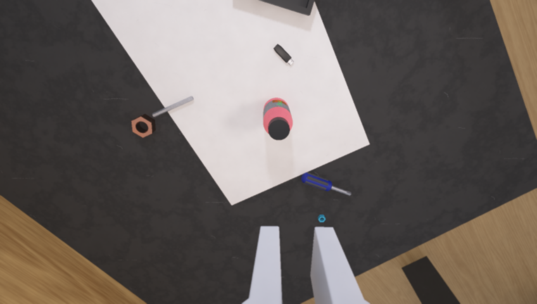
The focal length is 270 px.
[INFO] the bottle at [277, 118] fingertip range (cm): 28
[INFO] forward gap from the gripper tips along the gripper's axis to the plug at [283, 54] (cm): 37
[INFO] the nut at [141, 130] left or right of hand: left
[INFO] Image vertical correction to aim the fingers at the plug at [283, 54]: up
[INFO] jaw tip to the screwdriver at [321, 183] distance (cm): 41
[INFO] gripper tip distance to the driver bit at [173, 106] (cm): 40
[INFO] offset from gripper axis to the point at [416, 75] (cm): 23 to the right, 2 up
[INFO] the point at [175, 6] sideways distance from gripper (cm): 15 to the left
